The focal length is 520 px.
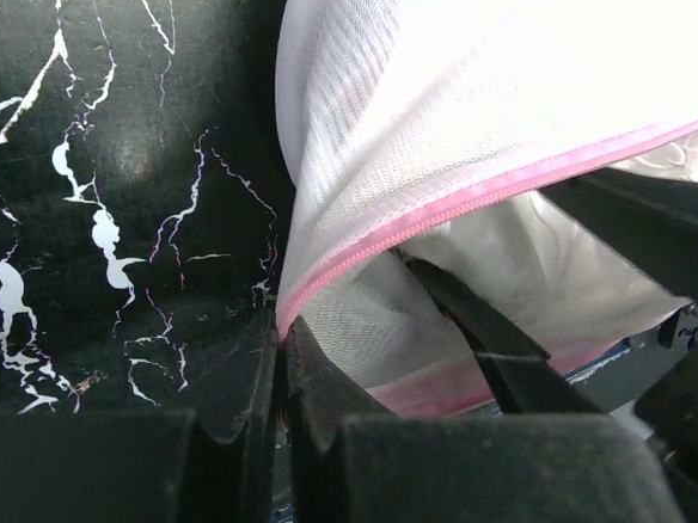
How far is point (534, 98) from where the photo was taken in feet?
0.412

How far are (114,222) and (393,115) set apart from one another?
0.317 feet

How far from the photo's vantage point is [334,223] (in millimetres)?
122

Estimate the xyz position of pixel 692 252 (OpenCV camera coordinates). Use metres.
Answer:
(0.083, -0.002, 0.136)

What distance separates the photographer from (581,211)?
0.524 feet

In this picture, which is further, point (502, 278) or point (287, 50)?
point (502, 278)

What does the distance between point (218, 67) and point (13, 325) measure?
0.106 m

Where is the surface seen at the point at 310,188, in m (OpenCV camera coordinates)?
(-0.010, -0.019, 0.133)

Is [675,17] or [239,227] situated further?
[239,227]

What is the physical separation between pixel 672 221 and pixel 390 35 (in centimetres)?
8.1

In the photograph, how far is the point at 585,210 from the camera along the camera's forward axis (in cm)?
15.8

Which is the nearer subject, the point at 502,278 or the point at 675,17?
the point at 675,17

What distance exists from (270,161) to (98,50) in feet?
0.220

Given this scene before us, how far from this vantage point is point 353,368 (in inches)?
6.60

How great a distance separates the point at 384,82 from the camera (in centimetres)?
12.8

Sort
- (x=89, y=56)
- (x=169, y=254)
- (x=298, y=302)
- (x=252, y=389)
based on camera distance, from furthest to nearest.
(x=169, y=254)
(x=89, y=56)
(x=298, y=302)
(x=252, y=389)

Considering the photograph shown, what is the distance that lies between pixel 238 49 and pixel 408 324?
0.347 feet

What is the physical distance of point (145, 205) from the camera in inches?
6.51

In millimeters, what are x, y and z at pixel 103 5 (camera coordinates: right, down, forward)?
(-70, -74, 140)

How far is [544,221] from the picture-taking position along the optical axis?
7.05 inches

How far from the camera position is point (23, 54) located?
13.2 centimetres

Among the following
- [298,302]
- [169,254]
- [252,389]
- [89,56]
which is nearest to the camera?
[252,389]

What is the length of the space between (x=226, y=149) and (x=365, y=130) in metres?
0.067
